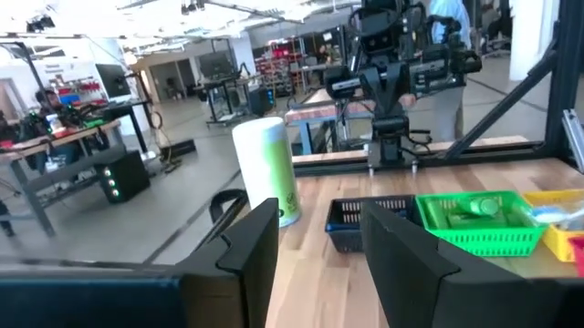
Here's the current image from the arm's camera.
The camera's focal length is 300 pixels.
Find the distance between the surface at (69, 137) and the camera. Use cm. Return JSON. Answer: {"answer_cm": 283.0}
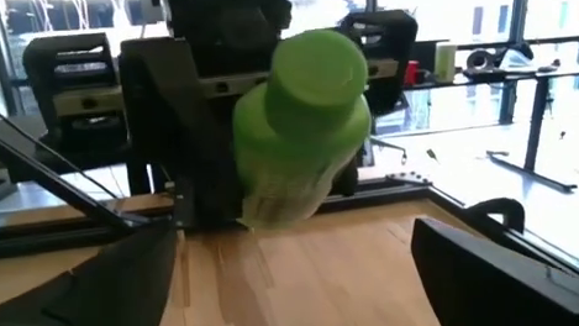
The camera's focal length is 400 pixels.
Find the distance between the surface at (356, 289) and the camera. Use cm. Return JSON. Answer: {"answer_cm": 46.1}
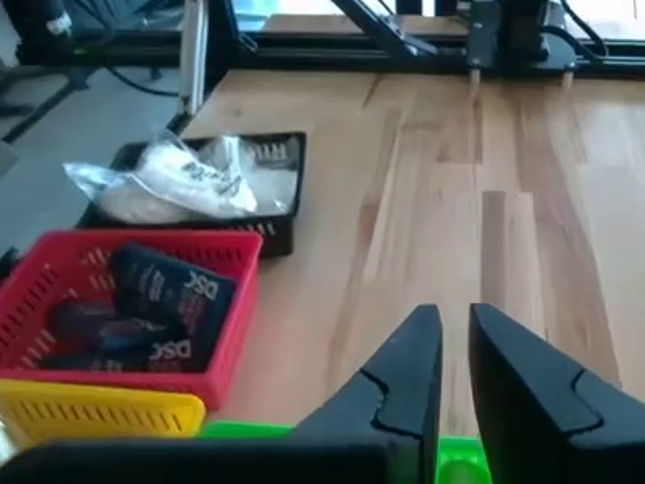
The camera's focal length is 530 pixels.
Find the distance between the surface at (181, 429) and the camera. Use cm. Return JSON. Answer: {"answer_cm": 28.5}
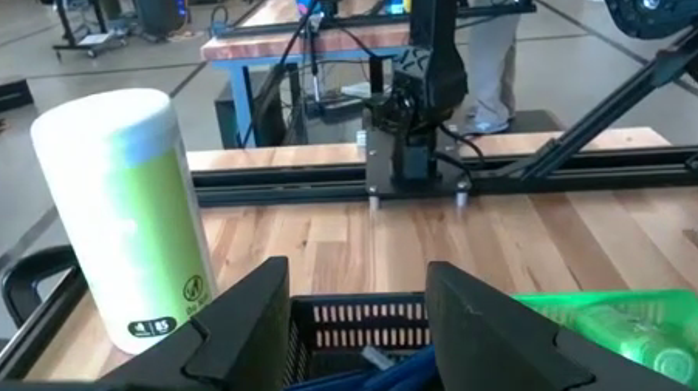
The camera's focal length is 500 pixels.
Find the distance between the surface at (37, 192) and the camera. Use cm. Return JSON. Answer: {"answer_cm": 272.1}
